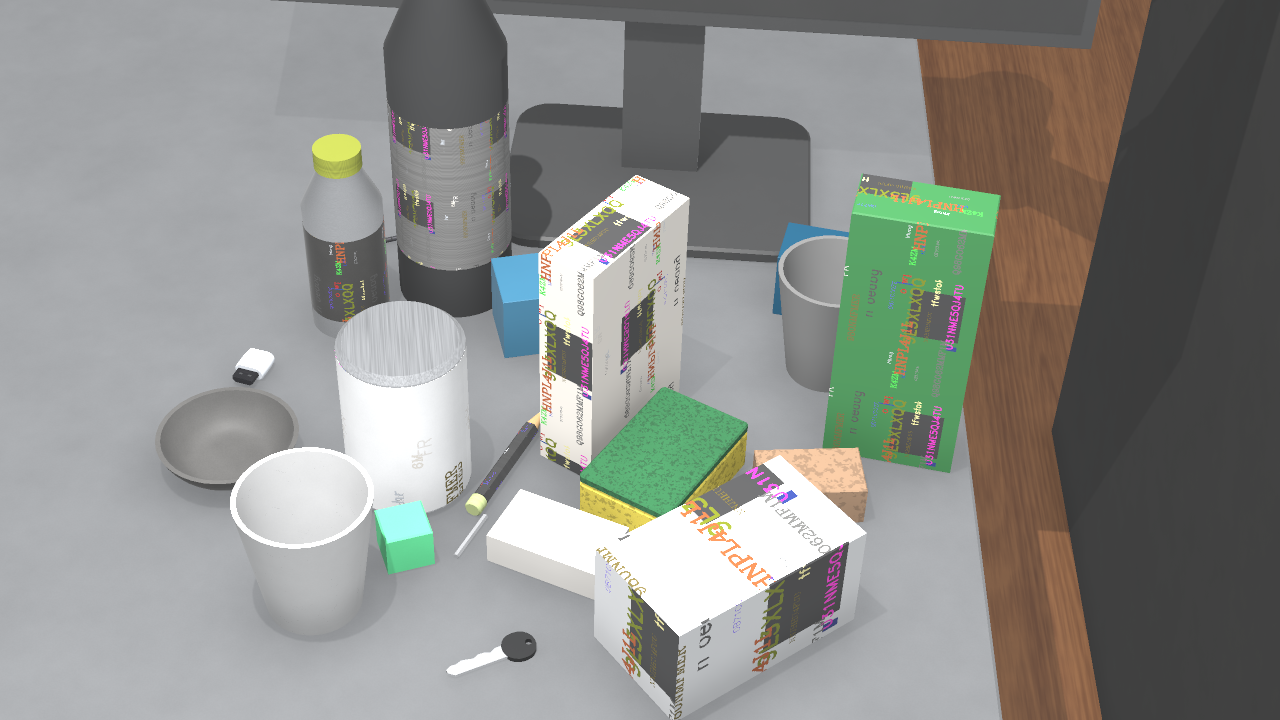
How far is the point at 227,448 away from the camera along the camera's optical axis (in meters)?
1.155

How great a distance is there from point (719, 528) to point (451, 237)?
0.305 m

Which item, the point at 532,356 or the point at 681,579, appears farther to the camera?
the point at 532,356

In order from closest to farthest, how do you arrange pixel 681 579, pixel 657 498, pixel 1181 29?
pixel 681 579 → pixel 657 498 → pixel 1181 29

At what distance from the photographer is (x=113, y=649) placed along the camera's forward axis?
1.039 meters

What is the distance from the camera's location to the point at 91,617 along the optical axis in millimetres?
1056

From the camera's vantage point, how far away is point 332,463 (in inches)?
41.15

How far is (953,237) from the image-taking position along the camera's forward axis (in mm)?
1048

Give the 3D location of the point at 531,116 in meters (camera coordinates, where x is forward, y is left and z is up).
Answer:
(1.425, 0.081, 0.183)

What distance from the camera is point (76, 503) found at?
1122mm

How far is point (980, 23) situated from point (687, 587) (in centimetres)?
48.7

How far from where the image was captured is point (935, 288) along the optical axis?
1.073 metres

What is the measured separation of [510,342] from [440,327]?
0.144 m

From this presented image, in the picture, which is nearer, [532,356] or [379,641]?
[379,641]

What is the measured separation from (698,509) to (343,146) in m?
0.334

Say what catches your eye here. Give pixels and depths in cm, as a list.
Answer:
- box [550, 541]: 107.9 cm
- plug [253, 366]: 120.3 cm

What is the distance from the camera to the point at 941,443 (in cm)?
114.7

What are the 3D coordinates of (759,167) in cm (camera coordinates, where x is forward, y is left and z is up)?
(138.3, -8.7, 14.0)
